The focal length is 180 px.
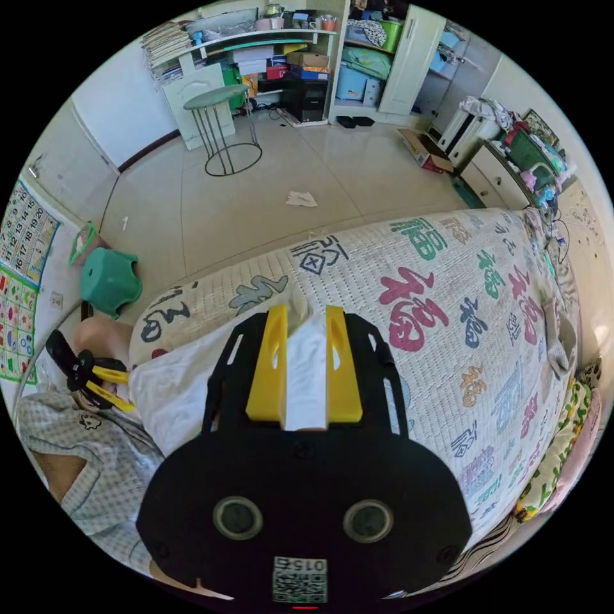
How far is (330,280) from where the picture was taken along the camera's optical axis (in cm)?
23.6

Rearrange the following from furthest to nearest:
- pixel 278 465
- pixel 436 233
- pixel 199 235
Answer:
pixel 199 235, pixel 436 233, pixel 278 465

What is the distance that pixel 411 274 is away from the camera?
24.5 centimetres

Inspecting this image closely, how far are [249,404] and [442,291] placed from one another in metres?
0.315

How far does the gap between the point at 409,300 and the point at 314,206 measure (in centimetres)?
77.6

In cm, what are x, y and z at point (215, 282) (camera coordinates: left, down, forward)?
(12.8, -4.1, 23.8)

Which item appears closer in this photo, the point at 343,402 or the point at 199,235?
the point at 343,402

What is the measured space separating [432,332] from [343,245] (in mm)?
186

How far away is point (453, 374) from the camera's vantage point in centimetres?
21.7

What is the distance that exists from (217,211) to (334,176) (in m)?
0.689

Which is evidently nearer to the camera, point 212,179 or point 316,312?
point 316,312

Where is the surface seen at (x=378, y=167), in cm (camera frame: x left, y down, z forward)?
(-48.8, -96.0, 92.8)

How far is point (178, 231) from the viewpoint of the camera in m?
0.770

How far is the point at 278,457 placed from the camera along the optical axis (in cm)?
4.2

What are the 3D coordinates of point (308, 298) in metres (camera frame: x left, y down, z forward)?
(-0.004, -0.016, 0.228)

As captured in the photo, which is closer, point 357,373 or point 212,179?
point 357,373

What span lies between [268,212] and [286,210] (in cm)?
8.5

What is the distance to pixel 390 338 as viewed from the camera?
0.226 m

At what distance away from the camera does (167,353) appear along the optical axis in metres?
0.190

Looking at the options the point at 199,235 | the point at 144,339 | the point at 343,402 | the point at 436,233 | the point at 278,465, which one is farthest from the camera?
the point at 199,235

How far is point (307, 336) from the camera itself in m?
0.217

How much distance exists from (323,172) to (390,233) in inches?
36.34

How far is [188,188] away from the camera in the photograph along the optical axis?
2.757 feet
